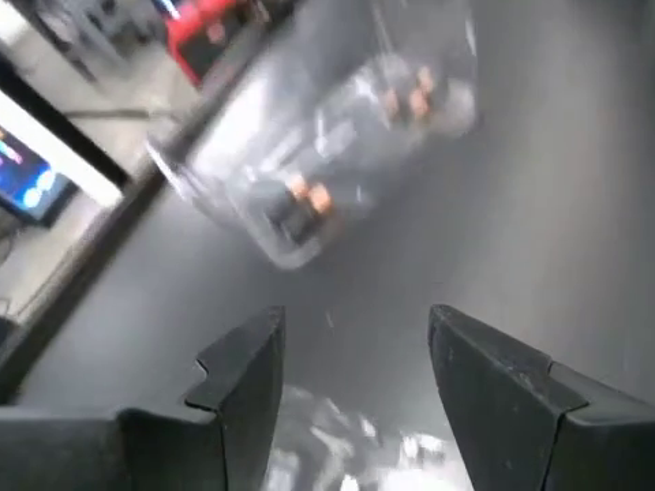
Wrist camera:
| farther from lens, the point at 52,257 or the point at 137,298 | The point at 52,257. |
| true distance the point at 52,257 to the point at 566,67 | 220.1 centimetres. |
| depth of the point at 543,280 | 27.1 centimetres. |
| lens-to-point at 137,222 distance | 50.3 centimetres. |
| measured distance the point at 137,222 to the point at 322,397 | 33.1 centimetres. |
| the point at 566,67 distance from lens | 35.8 centimetres. |
| deeper object, the point at 314,303 vs the point at 322,397 | The point at 314,303. |
